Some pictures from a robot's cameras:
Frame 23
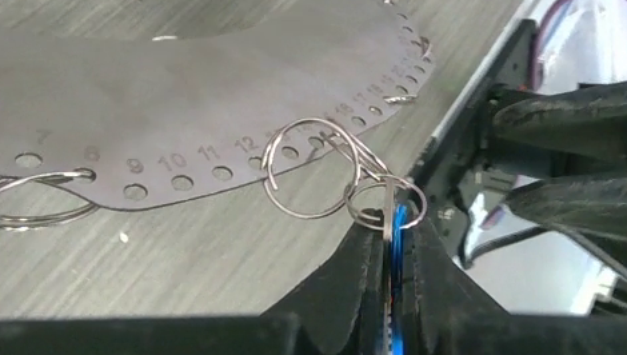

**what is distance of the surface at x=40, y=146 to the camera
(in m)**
Roughly 0.138 meters from the viewpoint.

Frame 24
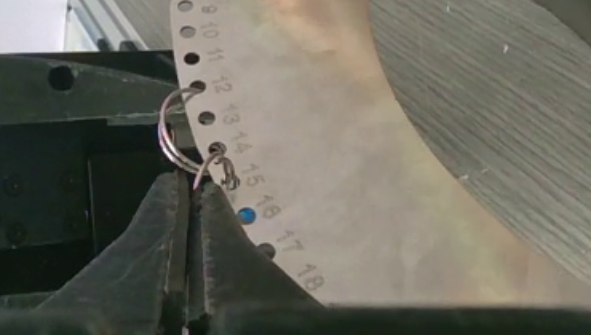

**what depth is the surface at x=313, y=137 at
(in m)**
0.165 meters.

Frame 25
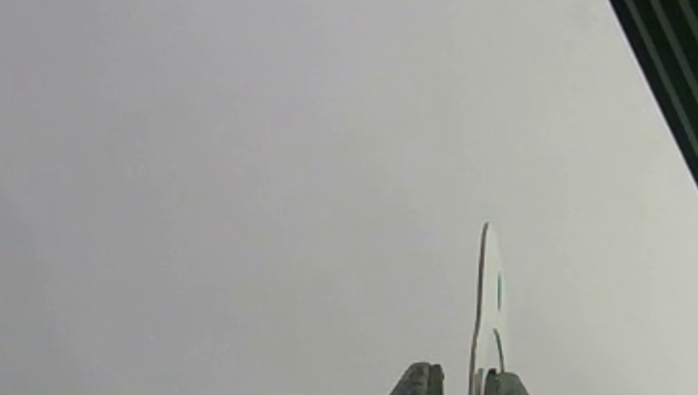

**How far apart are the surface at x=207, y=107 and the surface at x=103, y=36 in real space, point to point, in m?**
Around 0.106 meters, point to point.

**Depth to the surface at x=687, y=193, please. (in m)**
The depth is 0.810 meters.

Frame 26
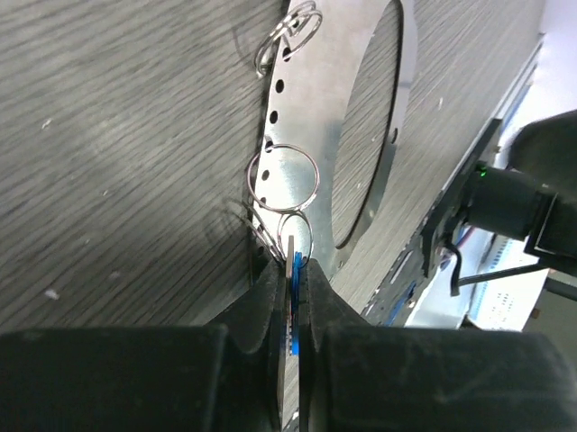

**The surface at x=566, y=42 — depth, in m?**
It's 0.519 meters away.

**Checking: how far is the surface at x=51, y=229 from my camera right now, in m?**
Somewhere near 0.080 meters.

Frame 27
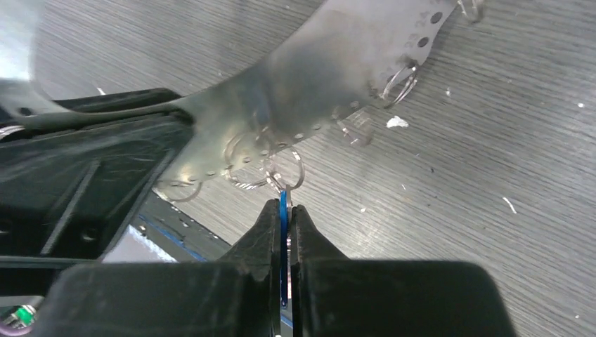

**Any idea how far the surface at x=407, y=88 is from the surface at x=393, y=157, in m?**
roughly 0.037 meters

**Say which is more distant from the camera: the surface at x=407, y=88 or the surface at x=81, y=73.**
The surface at x=81, y=73 is further.

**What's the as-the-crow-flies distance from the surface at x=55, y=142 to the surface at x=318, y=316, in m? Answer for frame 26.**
Around 0.065 meters, point to point.

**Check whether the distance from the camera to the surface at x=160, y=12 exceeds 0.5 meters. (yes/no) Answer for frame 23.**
No.

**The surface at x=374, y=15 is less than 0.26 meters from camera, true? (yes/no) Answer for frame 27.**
Yes.

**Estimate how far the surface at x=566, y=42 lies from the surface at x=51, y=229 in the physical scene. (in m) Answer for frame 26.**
About 0.657 meters, straight-line.

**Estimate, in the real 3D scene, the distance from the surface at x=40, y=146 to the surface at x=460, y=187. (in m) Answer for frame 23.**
I'd say 0.319 meters.

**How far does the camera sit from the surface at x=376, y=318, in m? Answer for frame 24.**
It's 0.036 meters away.

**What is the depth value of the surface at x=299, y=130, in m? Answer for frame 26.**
Looks like 0.140 meters.

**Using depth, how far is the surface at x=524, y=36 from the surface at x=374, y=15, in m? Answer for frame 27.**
They're about 0.054 meters apart.

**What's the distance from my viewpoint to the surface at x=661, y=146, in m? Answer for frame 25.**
I'd estimate 0.817 meters.

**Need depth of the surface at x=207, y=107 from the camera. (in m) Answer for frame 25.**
It's about 0.780 meters away.

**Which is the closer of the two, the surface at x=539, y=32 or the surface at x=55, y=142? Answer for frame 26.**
Looks like the surface at x=55, y=142.

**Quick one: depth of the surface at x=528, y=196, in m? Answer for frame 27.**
Depth: 0.135 meters.

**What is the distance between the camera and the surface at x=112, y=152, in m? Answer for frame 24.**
Close to 0.222 meters.

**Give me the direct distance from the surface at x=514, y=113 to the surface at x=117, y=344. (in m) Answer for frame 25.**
Looks like 0.423 meters.

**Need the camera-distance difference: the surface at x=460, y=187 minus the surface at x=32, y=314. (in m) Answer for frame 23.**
Estimated 0.197 meters.

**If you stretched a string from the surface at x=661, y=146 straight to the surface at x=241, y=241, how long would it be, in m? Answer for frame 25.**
About 0.427 meters.

